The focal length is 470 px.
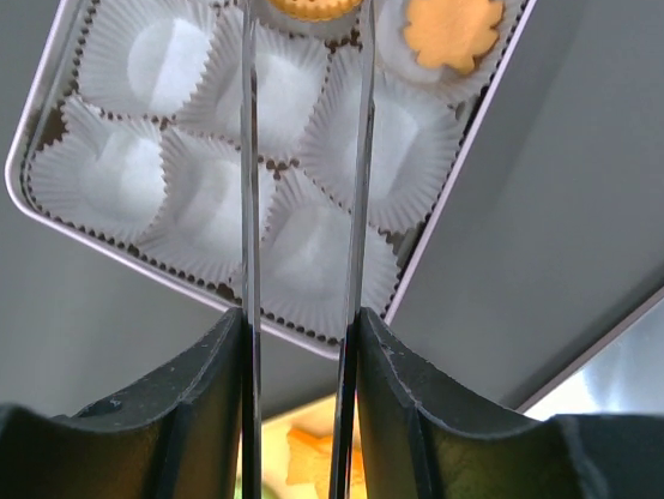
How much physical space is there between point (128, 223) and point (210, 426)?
0.594 feet

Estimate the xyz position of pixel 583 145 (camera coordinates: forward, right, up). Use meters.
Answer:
(0.231, 0.121, 0.050)

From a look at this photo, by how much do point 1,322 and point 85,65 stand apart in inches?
6.22

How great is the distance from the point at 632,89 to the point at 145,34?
0.24 meters

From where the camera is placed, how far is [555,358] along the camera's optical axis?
0.776 ft

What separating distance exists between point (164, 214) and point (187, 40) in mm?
94

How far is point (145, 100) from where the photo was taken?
244mm

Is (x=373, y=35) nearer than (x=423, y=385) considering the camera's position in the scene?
No

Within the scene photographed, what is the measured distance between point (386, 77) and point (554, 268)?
123 mm

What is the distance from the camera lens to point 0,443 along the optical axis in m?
0.03

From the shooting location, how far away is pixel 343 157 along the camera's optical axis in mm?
224

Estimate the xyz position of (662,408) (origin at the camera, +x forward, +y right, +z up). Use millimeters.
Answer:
(232, 161, -78)

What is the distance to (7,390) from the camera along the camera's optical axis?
0.873 ft

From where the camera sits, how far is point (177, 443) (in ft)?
0.20

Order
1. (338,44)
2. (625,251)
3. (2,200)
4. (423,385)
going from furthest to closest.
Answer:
(2,200)
(625,251)
(338,44)
(423,385)

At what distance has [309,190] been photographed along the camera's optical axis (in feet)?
0.71

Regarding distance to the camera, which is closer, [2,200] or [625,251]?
[625,251]

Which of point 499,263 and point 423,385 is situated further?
point 499,263

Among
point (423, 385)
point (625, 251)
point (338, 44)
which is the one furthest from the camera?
point (625, 251)

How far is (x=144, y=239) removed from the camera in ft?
0.72

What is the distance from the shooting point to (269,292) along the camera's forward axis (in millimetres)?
225

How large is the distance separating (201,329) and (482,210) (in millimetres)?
160

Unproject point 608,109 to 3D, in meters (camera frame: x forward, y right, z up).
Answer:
(0.229, 0.132, 0.067)
